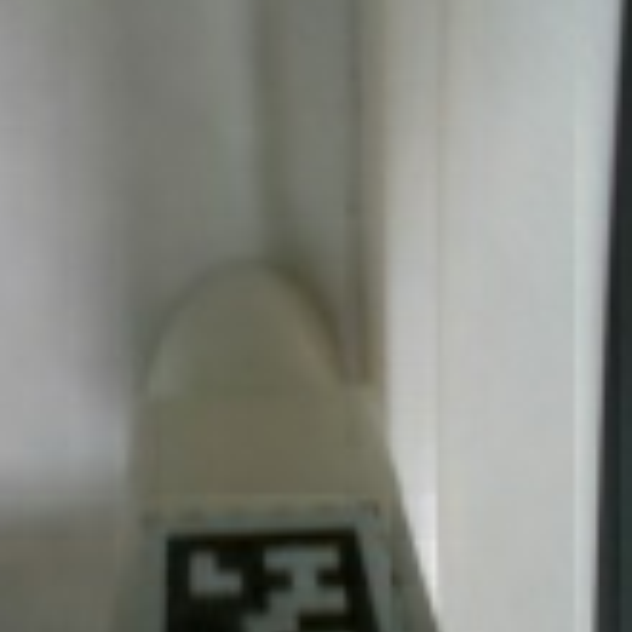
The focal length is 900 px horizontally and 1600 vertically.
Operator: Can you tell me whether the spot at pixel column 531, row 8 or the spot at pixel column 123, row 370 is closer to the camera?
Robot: The spot at pixel column 531, row 8
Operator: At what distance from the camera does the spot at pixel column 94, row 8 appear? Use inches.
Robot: 5.2 inches
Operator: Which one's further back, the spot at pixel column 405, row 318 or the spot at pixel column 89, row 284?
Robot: The spot at pixel column 89, row 284
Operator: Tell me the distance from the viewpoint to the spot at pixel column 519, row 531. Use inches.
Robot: 5.0 inches
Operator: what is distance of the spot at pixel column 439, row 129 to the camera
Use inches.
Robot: 4.5 inches
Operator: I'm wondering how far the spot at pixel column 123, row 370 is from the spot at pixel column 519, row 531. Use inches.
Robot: 2.4 inches
